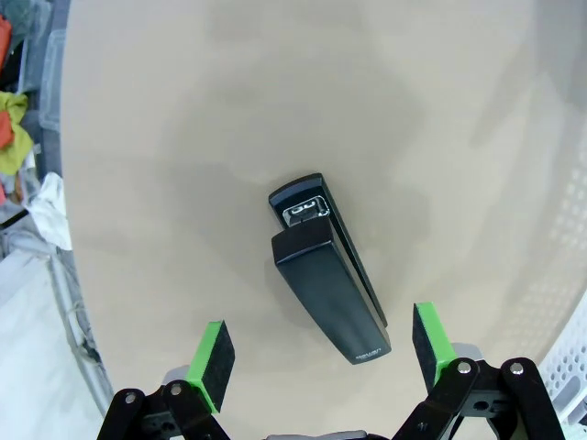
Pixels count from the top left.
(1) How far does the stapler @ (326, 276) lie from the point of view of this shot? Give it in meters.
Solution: 0.143 m.
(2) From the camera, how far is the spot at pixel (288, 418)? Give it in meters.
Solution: 0.284 m.
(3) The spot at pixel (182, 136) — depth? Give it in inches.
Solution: 6.9 in.
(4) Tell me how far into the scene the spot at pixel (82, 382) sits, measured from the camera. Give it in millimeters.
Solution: 1483 mm.
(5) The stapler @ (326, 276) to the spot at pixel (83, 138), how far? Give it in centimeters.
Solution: 16.6 cm.
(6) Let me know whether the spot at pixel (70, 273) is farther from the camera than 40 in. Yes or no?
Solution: Yes.
